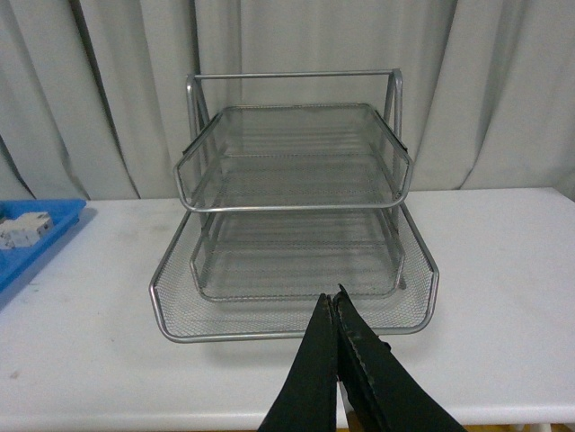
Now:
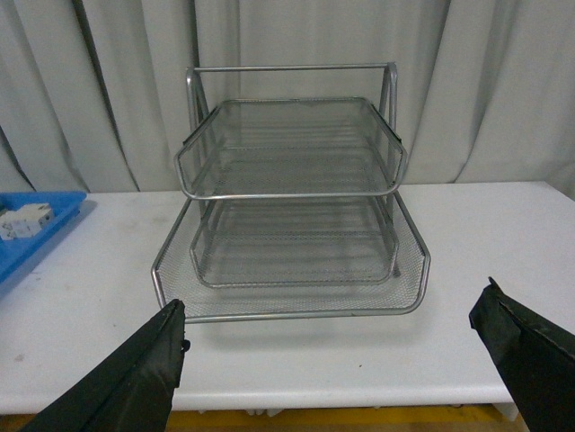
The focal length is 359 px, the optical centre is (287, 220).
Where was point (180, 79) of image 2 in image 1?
[180, 85]
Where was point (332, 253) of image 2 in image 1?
[336, 263]
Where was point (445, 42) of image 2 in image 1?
[451, 47]
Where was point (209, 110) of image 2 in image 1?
[210, 117]
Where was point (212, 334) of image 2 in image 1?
[212, 350]
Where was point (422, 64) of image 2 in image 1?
[427, 69]
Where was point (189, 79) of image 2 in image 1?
[189, 86]
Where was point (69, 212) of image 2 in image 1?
[68, 221]
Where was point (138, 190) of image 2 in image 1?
[139, 197]
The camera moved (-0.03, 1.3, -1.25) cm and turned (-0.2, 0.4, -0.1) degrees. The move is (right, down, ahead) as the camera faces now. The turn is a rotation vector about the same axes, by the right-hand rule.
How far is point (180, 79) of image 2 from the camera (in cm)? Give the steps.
In image 1: (180, 85)
Lens distortion: small
Corrected for the turn = (180, 85) rotated by (0.2, -0.4, 0.1) degrees = (177, 83)
Parallax in y = 83 − 79 = 4 px, too small to triangulate
Depth by eye ≈ 61.5 cm
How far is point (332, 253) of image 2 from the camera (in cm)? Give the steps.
In image 1: (336, 263)
Lens distortion: small
Corrected for the turn = (336, 263) rotated by (0.2, -0.4, 0.1) degrees = (333, 262)
Parallax in y = 262 − 253 = 9 px, too small to triangulate
Depth by eye ≈ 55.7 cm
